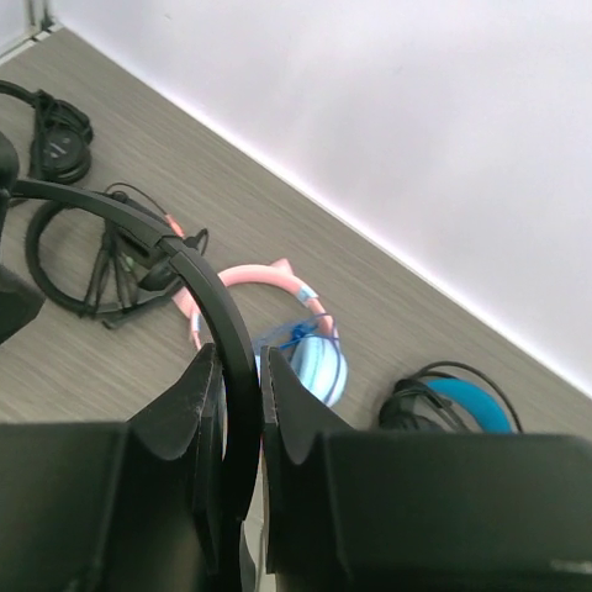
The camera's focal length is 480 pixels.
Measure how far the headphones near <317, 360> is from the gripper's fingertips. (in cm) approximately 39.9cm
